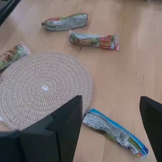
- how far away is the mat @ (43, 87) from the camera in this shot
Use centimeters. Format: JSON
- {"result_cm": 31}
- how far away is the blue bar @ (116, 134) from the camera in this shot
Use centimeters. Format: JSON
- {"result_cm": 26}
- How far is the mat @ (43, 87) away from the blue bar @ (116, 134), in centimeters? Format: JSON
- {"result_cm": 17}
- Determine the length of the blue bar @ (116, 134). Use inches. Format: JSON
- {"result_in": 5}
